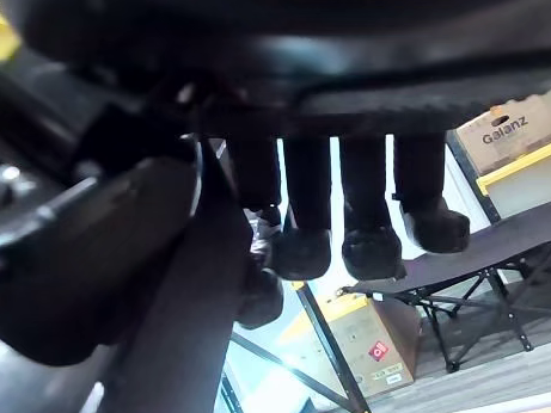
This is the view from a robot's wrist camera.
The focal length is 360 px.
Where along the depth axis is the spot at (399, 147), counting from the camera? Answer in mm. 99 mm
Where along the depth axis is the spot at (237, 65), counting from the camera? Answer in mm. 53 mm
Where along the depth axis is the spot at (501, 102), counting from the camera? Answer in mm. 60 mm
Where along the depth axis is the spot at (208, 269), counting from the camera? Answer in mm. 69 mm
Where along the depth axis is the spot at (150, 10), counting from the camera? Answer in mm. 48 mm
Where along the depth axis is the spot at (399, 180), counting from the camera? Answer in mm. 104 mm
